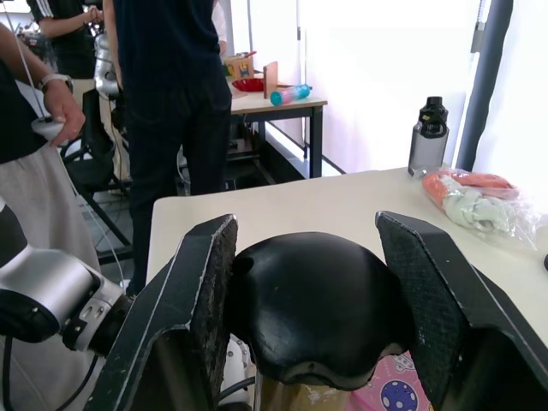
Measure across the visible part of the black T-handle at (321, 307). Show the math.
Actual size ≈ 3.7 cm
Endpoints: (313, 384), (329, 234)
Size in pixels = √((329 − 313)² + (384 − 234)²) = 151 px
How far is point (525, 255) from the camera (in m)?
0.557
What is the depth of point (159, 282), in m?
0.065
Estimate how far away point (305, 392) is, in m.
0.071
